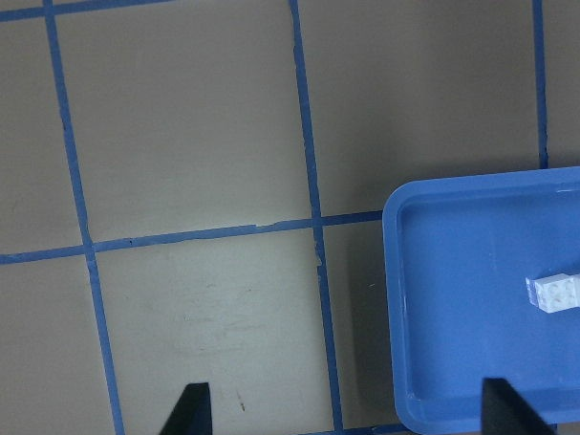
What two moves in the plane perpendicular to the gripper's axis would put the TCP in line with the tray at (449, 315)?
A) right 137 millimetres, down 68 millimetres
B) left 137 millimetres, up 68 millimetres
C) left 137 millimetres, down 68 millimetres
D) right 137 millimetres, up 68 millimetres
A)
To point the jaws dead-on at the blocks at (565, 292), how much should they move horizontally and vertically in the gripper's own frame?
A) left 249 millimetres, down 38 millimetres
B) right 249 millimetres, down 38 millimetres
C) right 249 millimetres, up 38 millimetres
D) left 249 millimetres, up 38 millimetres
B)
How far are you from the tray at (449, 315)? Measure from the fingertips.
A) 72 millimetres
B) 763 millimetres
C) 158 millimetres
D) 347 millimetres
D)
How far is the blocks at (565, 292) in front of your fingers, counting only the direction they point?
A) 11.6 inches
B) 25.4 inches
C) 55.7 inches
A)
